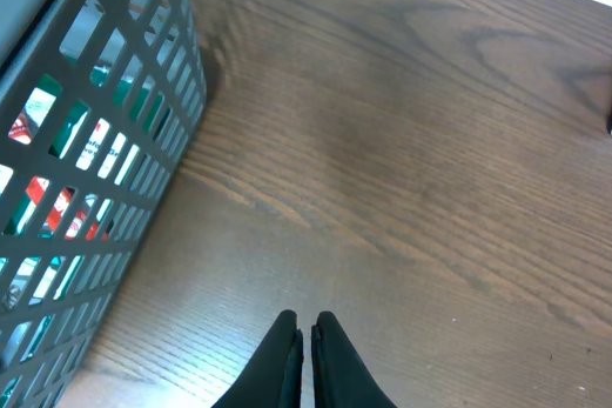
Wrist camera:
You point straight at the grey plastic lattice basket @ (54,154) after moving 106 mm left and 17 mm up.
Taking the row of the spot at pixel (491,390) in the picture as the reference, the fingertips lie above it.
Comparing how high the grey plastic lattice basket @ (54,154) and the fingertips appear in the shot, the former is higher.
